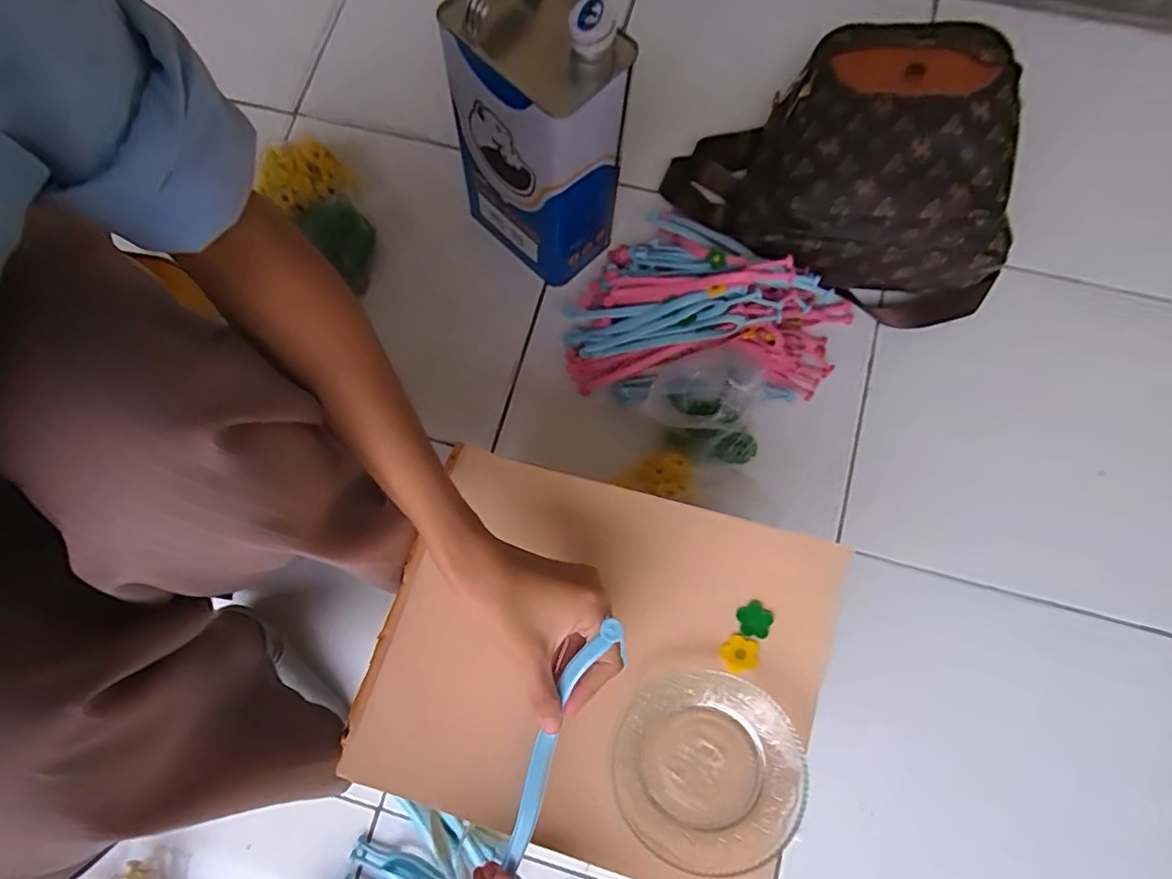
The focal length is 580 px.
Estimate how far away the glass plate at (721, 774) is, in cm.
36.8
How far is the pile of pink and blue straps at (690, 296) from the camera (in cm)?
64.8
